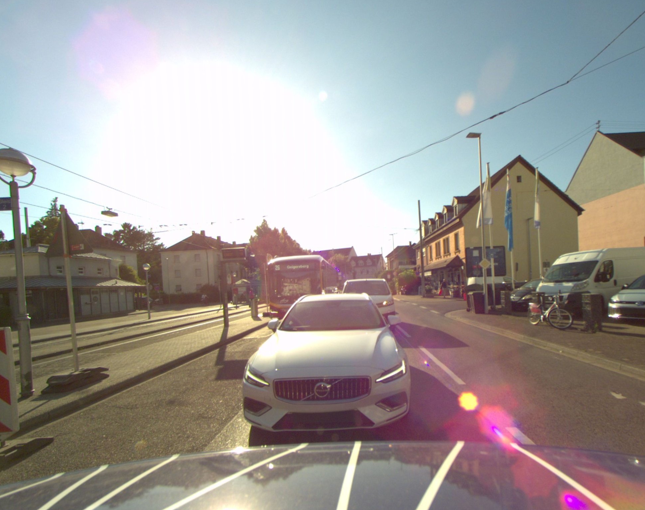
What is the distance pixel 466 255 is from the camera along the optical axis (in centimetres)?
2741

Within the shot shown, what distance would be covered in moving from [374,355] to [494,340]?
6.73 metres

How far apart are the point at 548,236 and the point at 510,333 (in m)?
24.7

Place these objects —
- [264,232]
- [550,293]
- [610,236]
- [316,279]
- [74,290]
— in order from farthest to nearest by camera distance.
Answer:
1. [264,232]
2. [610,236]
3. [74,290]
4. [316,279]
5. [550,293]

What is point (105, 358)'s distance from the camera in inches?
362

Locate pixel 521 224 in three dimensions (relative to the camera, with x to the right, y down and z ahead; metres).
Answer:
(19.11, -2.90, 27.34)

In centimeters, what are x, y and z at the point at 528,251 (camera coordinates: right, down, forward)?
(1979, -31, 2699)

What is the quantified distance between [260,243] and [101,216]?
44.3 metres

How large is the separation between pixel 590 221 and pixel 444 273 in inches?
732

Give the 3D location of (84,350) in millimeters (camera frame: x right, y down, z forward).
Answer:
(-7503, 3121, 10424)

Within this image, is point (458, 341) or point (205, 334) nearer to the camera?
point (458, 341)

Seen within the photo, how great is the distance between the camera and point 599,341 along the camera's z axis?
21.9 ft

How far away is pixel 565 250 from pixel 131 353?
1332 inches

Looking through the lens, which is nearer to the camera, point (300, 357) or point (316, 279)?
point (300, 357)

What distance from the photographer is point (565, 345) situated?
651 centimetres

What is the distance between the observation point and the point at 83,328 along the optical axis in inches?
764

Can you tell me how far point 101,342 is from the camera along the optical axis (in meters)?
12.0

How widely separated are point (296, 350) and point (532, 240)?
31.2 m

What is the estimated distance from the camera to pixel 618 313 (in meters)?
7.65

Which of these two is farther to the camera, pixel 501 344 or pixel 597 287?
pixel 597 287

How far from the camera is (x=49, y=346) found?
42.5 feet

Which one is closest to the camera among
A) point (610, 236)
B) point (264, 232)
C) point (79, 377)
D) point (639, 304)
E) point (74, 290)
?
point (79, 377)

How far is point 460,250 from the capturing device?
28.9 metres
